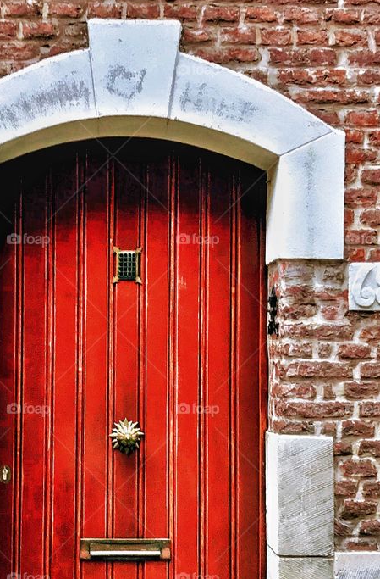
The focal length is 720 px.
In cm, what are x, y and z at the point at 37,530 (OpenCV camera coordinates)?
(-68, 107, 309)

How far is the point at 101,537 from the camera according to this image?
3.11 metres

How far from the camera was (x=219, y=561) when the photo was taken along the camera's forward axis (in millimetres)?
3155

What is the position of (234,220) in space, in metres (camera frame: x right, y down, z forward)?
(0.20, -0.31, 3.37)

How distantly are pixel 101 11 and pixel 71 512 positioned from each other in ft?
7.07

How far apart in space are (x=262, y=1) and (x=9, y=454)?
2.23 m

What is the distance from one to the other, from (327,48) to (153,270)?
1189 millimetres

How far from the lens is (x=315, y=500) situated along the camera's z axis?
3.00 meters

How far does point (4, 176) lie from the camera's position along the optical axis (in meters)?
3.27

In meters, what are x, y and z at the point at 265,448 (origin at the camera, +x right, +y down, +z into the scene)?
(0.34, 0.71, 3.23)

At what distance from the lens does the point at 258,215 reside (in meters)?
3.39

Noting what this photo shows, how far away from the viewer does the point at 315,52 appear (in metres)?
3.22

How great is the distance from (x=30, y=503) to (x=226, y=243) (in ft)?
4.81

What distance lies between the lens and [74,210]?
10.8 feet

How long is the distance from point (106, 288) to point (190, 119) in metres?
0.81

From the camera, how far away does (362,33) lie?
128 inches

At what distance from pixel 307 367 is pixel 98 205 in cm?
118

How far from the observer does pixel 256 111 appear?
314cm
